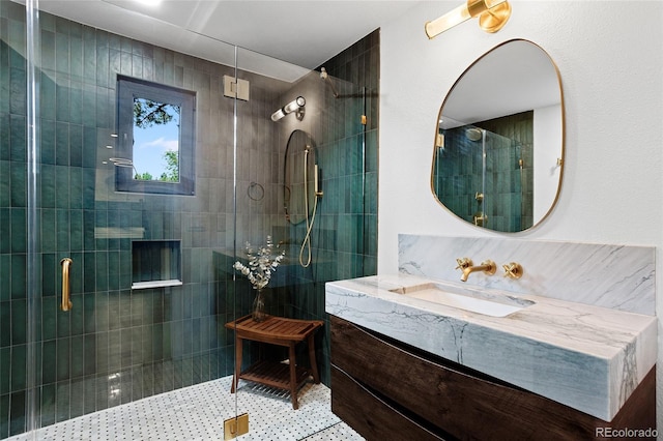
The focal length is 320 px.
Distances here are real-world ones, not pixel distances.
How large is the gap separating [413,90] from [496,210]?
2.65ft

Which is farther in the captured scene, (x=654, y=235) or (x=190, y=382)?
(x=190, y=382)

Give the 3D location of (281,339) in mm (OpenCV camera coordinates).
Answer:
(-311, 735, 2000)

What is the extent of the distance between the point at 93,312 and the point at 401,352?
171cm

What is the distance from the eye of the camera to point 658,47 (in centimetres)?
102

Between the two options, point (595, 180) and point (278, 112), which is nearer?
point (595, 180)

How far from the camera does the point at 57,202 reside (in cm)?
169

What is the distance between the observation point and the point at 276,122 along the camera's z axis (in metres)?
2.03

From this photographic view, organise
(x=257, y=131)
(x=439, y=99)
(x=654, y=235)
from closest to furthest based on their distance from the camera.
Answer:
(x=654, y=235), (x=439, y=99), (x=257, y=131)

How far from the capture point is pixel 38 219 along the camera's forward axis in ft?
5.44

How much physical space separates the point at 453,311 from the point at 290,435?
132 cm

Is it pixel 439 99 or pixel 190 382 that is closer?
pixel 439 99

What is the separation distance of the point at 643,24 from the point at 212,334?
2472mm

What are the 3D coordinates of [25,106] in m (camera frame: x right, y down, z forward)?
(-1.57, -0.59, 1.65)

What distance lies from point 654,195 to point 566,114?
1.31ft

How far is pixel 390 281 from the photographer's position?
1.59 meters

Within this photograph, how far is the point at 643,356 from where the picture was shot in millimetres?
905

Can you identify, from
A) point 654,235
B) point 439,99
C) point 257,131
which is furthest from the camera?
point 257,131

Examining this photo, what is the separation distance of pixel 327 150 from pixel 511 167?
1117 millimetres

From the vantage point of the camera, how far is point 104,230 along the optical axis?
5.92 ft

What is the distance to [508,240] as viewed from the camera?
138 cm

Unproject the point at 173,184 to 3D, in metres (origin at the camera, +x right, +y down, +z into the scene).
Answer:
(-0.95, -0.21, 1.93)

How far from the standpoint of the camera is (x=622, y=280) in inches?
42.1
